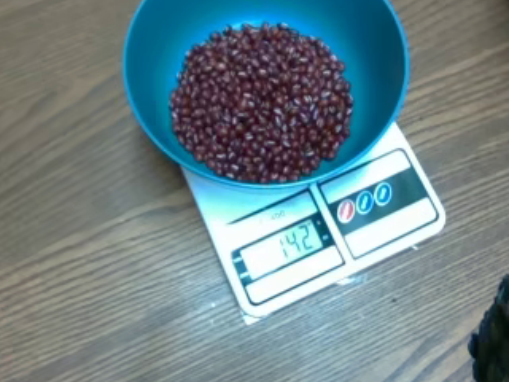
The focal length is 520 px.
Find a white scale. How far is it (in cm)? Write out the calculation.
Location: (299, 236)
Endpoints: (215, 248), (414, 156)
Apparent size = √((414 − 215)² + (248 − 156)²) = 219 px
True size ≈ 15.2 cm
Depth = focal length × true size ÷ apparent size = 520 × 15.2 ÷ 219 = 36.1 cm
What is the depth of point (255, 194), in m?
0.351
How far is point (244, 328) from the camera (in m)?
0.338
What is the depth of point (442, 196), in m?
0.372
